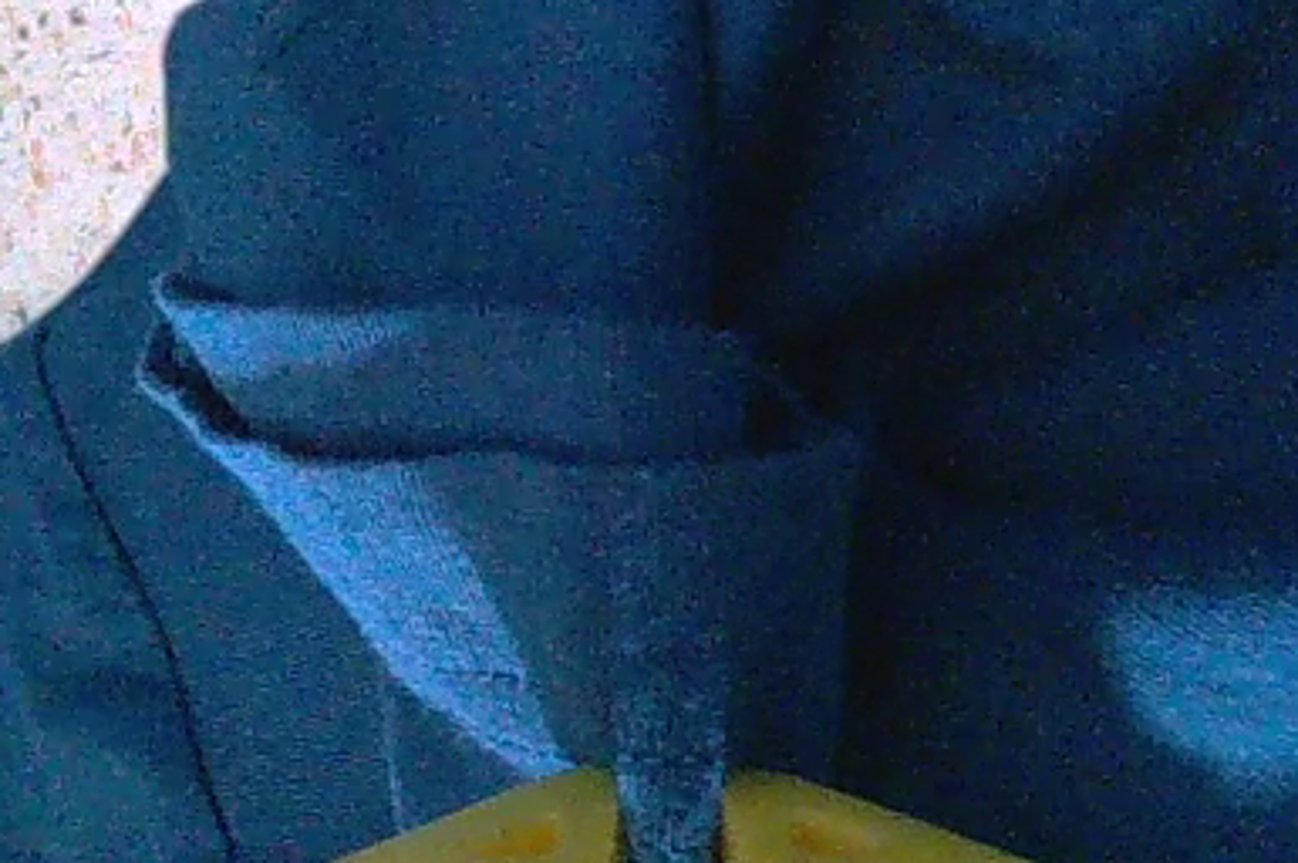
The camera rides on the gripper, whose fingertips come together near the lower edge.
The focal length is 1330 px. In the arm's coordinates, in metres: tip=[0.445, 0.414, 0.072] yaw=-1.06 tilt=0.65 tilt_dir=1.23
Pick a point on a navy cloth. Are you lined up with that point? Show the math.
Navy cloth: at (1080, 28)
Spot straight below the gripper: (668, 834)
Offset right in the picture ≈ 0.023 m
Offset up in the picture ≈ 0.063 m
Picture right, in the arm's axes = (cos(yaw), sin(yaw)) = (cos(-1.06), sin(-1.06)) = (0.489, -0.872)
Picture up, in the arm's axes = (-sin(yaw), cos(yaw)) = (0.872, 0.489)
Move = offset right × picture right + offset up × picture up = 0.023 × (0.489, -0.872) + 0.063 × (0.872, 0.489) = (0.066, 0.011) m
New position = tip + move = (0.445, 0.414) + (0.066, 0.011) = (0.511, 0.425) m
Length of the move = √(0.066² + 0.011²) = 0.067 m
Lined up (within 0.02 m)? 0.067 ≥ 0.02, so no
